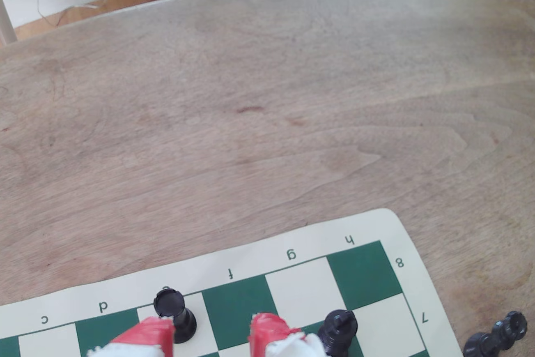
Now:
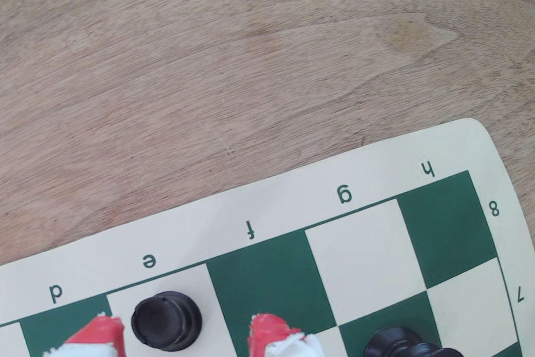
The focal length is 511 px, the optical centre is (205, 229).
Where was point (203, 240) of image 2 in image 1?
[200, 279]
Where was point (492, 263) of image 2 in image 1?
[399, 297]
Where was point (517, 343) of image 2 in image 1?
[425, 350]
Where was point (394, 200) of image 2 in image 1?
[324, 257]
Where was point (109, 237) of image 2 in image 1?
[142, 275]
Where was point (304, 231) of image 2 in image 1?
[264, 275]
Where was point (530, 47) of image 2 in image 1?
[441, 157]
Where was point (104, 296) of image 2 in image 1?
[135, 309]
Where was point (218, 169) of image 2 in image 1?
[213, 240]
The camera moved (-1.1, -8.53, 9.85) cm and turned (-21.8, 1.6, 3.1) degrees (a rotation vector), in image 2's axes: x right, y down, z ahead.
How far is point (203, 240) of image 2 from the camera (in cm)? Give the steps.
Match in image 1: (200, 279)
Lens distortion: small
Without the rotation = (200, 279) rotated by (21.8, -1.6, -3.1) degrees = (182, 81)
Shift in y = 81 - 240 = -159 px
Pixels from centre = 81 - 229 = -148 px
Depth = (focal length * move down - pixels from centre * move ahead) / shift = (511 * (-8.53) - (-148) * 9.85) / (-159) = (-4358.83 - (-1457.8)) / (-159) = -2901.03 / (-159) = 18.2 cm
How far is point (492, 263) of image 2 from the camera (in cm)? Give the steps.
Match in image 1: (399, 297)
Lens distortion: too large to triangulate
Depth ≈ 17.4 cm
